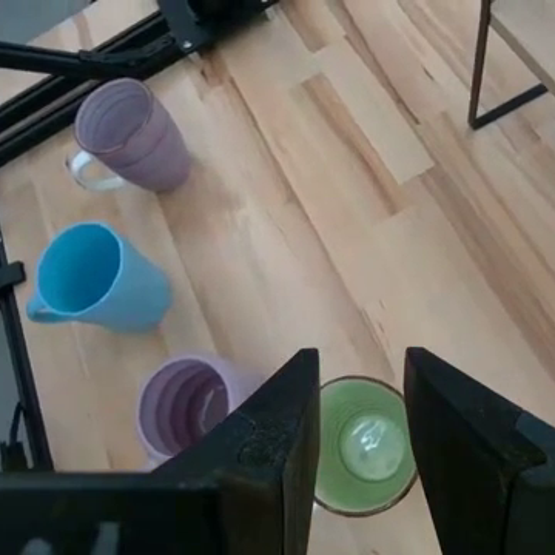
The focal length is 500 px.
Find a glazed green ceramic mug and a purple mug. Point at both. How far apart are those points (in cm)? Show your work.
Glazed green ceramic mug: pixel (366, 464), depth ≈ 41.3 cm
Purple mug: pixel (127, 131), depth ≈ 50.0 cm
Gap in the image plane ≈ 38.0 cm
Depth gap = 50.0 - 41.3 = 8.7 cm
Total distance = sqrt(gap in the image plane^2 + depth gap^2) = sqrt(38.0^2 + 8.7^2) = 39.0 cm
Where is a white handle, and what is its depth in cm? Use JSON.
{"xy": [82, 159], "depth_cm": 49.1}
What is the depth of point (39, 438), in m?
0.50
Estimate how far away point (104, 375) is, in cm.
50.6
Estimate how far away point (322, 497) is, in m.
0.32
